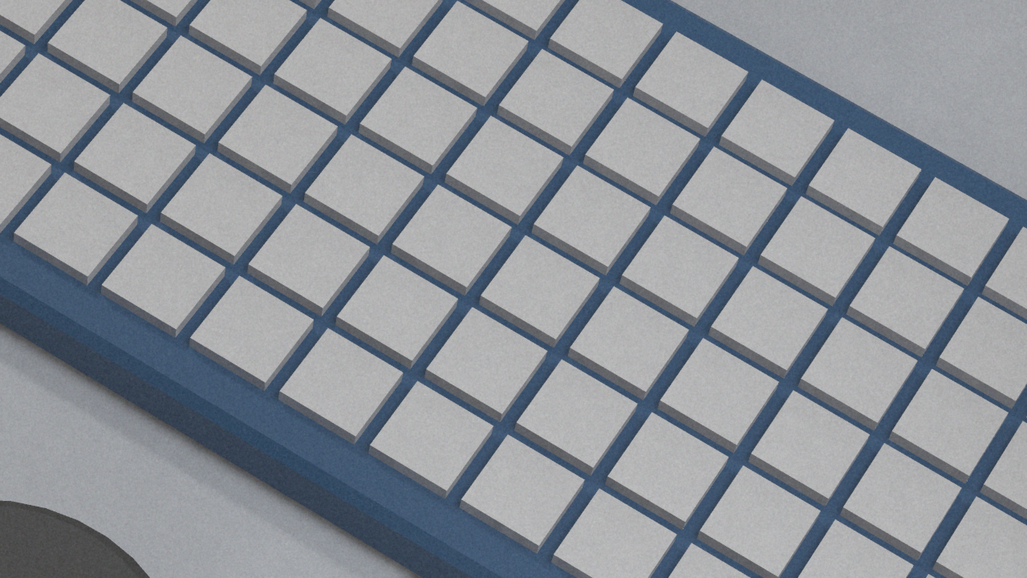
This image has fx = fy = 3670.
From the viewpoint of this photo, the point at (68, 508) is 25.7 inches away.
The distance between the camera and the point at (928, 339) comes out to 26.6 inches.
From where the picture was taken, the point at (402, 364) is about 26.0 inches away.
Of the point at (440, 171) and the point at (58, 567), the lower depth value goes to the point at (58, 567).
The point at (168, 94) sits 26.8 inches from the camera.
